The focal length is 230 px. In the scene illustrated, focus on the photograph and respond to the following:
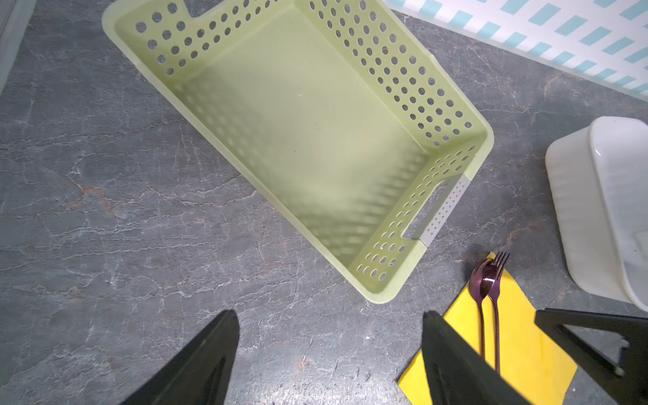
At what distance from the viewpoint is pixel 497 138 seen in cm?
35.0

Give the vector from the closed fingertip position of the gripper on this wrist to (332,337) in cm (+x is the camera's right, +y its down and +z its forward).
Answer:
(0.5, 9.1, 14.9)

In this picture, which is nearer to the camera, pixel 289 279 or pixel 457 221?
pixel 289 279

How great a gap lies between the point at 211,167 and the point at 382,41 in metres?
0.226

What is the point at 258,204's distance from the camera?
247 millimetres

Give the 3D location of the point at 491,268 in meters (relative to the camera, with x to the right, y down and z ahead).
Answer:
(0.210, 0.088, 0.291)

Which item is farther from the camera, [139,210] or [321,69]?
[321,69]

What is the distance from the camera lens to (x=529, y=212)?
1.123 feet

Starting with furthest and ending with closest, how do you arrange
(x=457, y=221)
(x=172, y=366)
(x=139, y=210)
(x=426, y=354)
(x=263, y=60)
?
1. (x=457, y=221)
2. (x=263, y=60)
3. (x=139, y=210)
4. (x=426, y=354)
5. (x=172, y=366)

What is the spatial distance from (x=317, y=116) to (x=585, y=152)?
0.371 meters

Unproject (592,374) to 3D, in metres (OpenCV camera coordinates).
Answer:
(0.232, 0.148, 0.199)

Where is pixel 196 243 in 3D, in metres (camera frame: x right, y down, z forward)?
(-0.132, 0.045, 0.227)

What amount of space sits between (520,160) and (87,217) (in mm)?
550

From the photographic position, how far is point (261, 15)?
0.877 feet

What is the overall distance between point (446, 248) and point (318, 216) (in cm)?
17.5

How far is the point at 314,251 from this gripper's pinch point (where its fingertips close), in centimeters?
16.0

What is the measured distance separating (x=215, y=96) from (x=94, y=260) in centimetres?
18.6

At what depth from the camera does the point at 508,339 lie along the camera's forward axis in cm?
29.4

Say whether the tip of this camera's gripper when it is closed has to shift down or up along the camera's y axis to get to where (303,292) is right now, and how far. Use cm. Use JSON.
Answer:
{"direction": "down", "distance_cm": 4.7}

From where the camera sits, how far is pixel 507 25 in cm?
39.3

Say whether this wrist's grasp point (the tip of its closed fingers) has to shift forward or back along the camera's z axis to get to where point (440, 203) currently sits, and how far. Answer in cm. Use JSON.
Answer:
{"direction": "forward", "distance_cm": 11.5}

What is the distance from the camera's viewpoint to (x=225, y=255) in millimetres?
231

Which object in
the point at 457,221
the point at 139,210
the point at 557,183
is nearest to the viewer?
the point at 139,210

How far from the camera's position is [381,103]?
0.301 meters

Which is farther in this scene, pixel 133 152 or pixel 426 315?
pixel 133 152

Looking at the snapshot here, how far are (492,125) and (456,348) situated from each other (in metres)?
0.383

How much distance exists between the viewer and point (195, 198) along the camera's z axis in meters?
0.233
